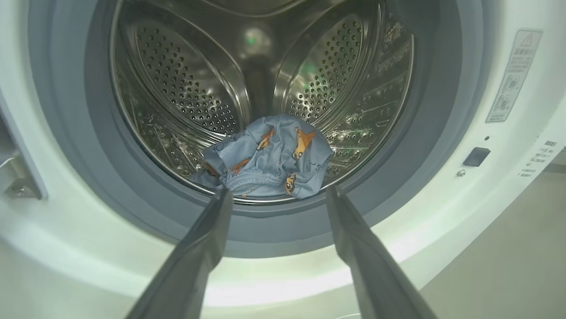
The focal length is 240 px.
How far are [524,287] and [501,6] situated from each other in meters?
0.915

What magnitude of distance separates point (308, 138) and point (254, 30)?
0.249 meters

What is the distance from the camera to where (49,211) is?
185 millimetres

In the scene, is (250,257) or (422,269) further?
(422,269)

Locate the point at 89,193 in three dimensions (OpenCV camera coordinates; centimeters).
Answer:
(-15.1, 2.7, 18.4)

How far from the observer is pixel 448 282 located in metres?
0.647

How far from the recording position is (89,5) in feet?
0.369

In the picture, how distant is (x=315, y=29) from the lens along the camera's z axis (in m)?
0.453

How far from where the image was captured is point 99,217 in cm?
20.0

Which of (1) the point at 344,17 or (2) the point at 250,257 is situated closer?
(2) the point at 250,257

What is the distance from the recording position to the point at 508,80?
0.625ft

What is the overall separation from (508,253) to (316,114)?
2.713ft

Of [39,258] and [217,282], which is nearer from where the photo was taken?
[39,258]

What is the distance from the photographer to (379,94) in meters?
0.483

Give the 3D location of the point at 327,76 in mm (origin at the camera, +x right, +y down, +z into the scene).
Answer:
(102, -190, 539)

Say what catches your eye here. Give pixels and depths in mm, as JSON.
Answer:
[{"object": "grey rubber gasket", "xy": [412, 166], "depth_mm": 248}]

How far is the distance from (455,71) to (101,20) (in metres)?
0.250

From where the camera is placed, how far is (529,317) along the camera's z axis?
0.596 metres
